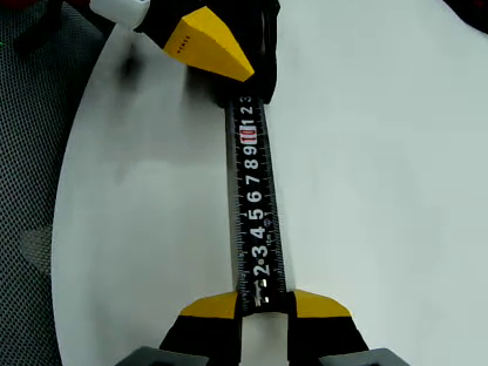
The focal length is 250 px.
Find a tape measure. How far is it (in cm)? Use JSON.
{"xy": [261, 277], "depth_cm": 10.9}
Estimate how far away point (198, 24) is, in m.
0.112
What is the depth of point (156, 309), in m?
0.117
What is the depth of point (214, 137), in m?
0.157
